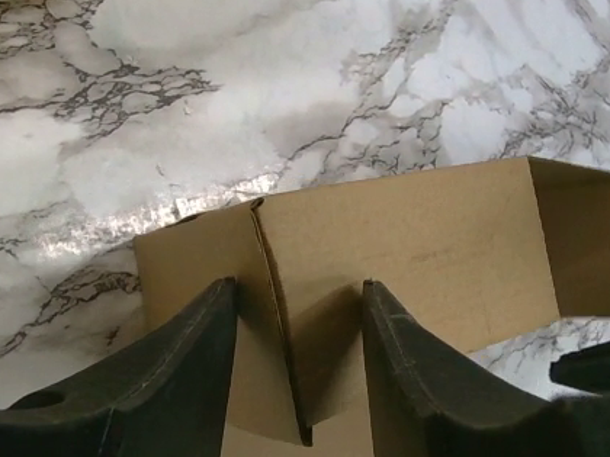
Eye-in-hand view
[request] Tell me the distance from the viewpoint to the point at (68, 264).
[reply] 207 millimetres
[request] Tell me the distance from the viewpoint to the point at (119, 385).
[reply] 82 millimetres
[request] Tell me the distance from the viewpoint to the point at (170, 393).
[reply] 85 millimetres
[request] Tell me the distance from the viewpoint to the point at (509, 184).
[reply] 186 millimetres
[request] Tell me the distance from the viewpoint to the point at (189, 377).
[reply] 96 millimetres
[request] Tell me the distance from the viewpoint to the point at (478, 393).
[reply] 76 millimetres
